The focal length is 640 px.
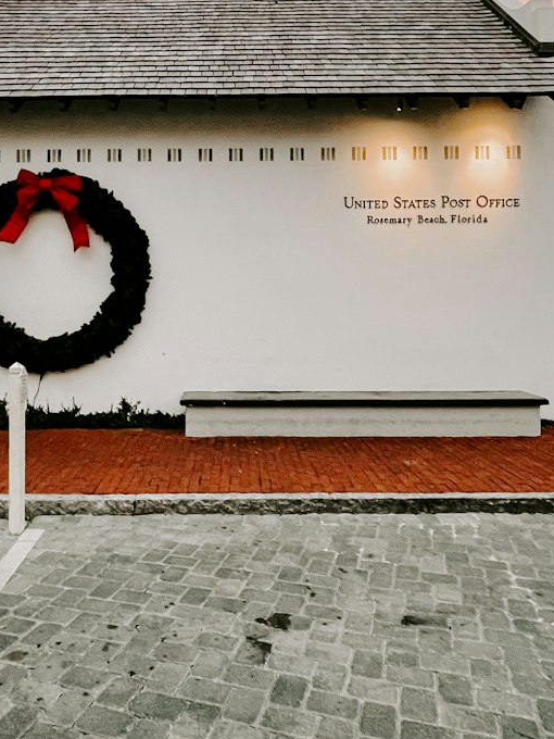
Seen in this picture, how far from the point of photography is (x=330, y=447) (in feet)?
27.7

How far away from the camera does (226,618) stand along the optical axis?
4185mm

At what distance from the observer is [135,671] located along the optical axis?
3.59 meters

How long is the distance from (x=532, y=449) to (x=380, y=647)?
17.4 ft

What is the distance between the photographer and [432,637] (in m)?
4.10

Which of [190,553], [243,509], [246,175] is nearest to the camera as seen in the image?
[190,553]

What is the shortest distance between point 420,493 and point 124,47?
7748 mm

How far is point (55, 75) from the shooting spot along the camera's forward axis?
8.70m

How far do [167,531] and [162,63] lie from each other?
684 centimetres

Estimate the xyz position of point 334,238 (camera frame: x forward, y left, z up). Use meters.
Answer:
(9.52, -0.83, 2.00)

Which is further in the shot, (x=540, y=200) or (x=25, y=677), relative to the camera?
(x=540, y=200)

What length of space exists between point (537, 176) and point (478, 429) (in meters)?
3.84

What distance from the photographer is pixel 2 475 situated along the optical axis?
6885mm

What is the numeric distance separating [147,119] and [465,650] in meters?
8.01

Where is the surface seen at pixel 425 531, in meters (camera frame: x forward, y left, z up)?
(5.88, -1.23, -1.33)

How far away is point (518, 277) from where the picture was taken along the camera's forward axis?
9777 millimetres

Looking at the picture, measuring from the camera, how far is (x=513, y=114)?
9.48 m

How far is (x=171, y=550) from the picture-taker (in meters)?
5.28

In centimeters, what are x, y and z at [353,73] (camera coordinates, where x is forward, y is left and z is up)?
(893, -111, 432)

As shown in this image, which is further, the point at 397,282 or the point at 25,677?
the point at 397,282

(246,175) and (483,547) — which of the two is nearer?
(483,547)

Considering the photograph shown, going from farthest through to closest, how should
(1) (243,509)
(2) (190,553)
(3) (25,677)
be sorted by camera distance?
(1) (243,509), (2) (190,553), (3) (25,677)

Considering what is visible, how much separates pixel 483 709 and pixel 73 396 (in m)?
7.35
